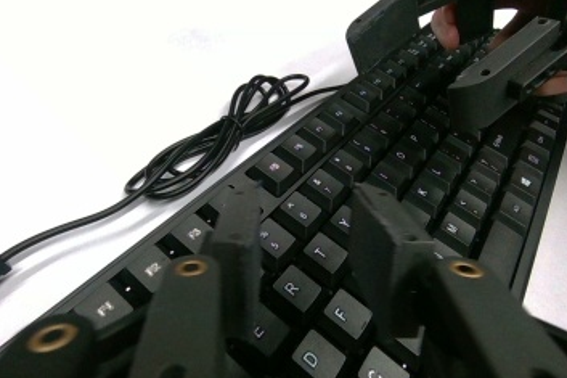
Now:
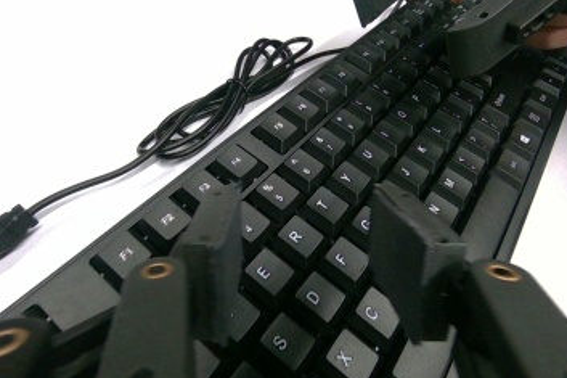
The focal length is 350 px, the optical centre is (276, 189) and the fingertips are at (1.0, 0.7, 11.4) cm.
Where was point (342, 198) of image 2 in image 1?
[341, 245]
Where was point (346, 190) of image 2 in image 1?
[344, 236]
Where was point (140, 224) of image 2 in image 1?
[123, 273]
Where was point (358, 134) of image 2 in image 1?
[357, 175]
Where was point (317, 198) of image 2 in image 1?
[314, 246]
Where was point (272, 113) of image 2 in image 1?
[267, 153]
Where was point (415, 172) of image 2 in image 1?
[416, 217]
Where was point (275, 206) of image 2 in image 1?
[270, 255]
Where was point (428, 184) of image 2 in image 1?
[430, 229]
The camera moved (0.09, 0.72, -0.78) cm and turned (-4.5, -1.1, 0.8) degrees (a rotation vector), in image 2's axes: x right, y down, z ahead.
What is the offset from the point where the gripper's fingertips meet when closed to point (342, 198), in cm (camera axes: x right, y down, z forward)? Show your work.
Match in image 1: (341, 245)
Lens distortion: small
With the camera's turn undone = (341, 245) rotated by (4.5, 1.1, -0.8) degrees = (348, 216)
Shift in y = 216 − 198 = 18 px
Pixels from centre = 216 − 189 = 27 px
Depth = (focal length × move down − pixels from centre × move ahead) / shift = (350 × 0.72 − 27 × (-0.78)) / 18 = (252 − (-21.06)) / 18 = 273.06 / 18 = 15.2 cm
Right of the camera = (x − centre x) × depth / focal length = (342 − 276) × 15.2 / 350 = 2.9 cm
Down from the camera = (y − centre y) × depth / focal length = (198 − 189) × 15.2 / 350 = 0.4 cm
Offset = (right, down, depth) − fingertips = (2.9, 0.4, 15.2) − (1.0, 0.7, 11.4) = (1.9, -0.3, 3.8) cm
Between the fingers? no
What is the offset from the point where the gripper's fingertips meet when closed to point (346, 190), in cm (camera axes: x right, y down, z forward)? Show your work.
Match in image 1: (344, 236)
Lens distortion: small
With the camera's turn undone = (344, 236) rotated by (4.5, 1.1, -0.8) degrees = (351, 207)
Shift in y = 207 − 190 = 17 px
Pixels from centre = 207 − 189 = 18 px
Depth = (focal length × move down − pixels from centre × move ahead) / shift = (350 × 0.72 − 18 × (-0.78)) / 17 = (252 − (-14.04)) / 17 = 266.04 / 17 = 15.6 cm
Right of the camera = (x − centre x) × depth / focal length = (346 − 276) × 15.6 / 350 = 3.1 cm
Down from the camera = (y − centre y) × depth / focal length = (190 − 189) × 15.6 / 350 = 0.0 cm
Offset = (right, down, depth) − fingertips = (3.1, 0.0, 15.6) − (1.0, 0.7, 11.4) = (2.1, -0.7, 4.2) cm
Between the fingers? no
